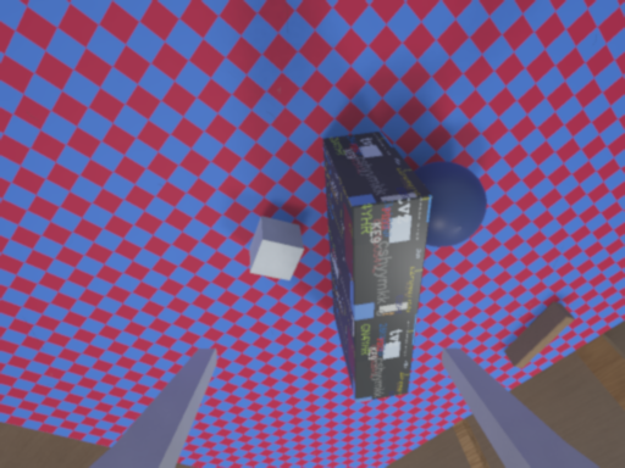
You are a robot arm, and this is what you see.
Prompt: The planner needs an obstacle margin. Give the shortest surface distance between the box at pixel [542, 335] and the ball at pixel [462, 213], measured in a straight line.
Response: 18cm

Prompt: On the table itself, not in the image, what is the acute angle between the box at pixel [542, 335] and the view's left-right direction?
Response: 67°

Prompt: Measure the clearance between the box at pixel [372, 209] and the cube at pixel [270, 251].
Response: 2cm

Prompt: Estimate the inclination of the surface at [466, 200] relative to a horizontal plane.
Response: 36°

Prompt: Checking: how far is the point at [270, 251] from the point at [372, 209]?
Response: 10cm

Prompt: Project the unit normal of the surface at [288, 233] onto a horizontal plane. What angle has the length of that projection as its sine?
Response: 90°

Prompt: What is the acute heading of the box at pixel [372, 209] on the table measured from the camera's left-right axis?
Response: 86°

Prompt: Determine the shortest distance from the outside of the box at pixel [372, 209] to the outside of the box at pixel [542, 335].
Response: 17cm

